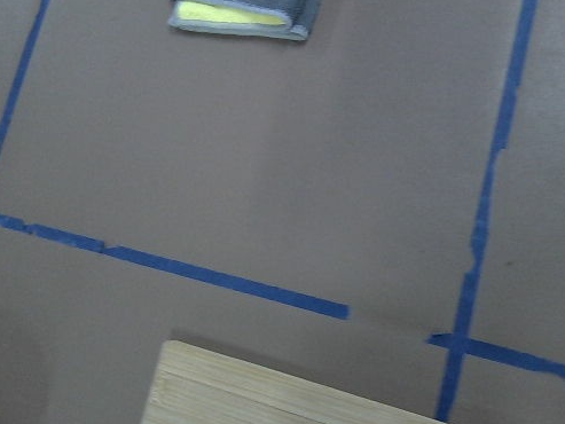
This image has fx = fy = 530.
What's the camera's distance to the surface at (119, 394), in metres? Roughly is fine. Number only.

0.39

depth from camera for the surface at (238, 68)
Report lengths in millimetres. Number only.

413

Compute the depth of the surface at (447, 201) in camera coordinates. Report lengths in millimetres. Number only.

351

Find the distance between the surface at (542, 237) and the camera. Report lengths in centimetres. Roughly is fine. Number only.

33

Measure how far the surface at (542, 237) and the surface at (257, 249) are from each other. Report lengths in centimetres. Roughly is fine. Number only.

19

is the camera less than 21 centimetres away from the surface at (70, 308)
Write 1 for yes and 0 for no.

0

